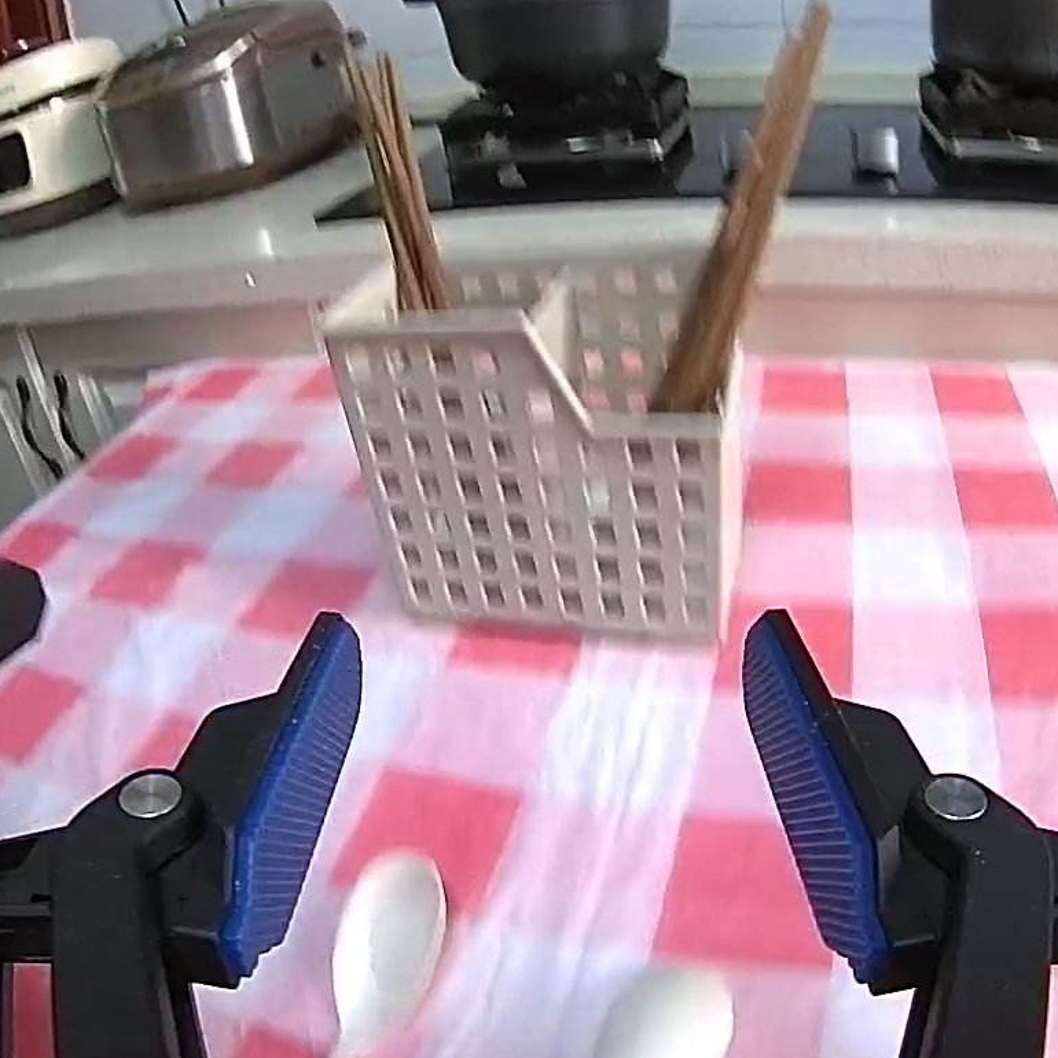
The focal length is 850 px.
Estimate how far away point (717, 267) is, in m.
0.317
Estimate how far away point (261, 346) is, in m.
0.682
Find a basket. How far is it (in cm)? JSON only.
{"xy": [532, 493], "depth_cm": 31.5}
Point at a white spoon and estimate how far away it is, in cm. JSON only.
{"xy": [388, 947], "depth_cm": 22.0}
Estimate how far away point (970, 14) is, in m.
0.618
